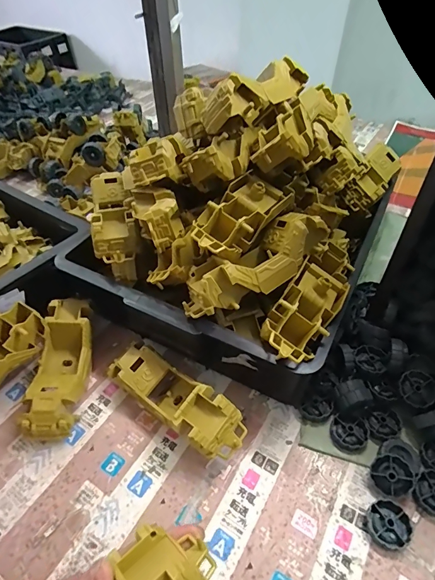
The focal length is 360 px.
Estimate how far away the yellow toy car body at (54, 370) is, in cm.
42.0
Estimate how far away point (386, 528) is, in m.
0.328
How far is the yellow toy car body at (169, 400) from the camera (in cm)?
39.1
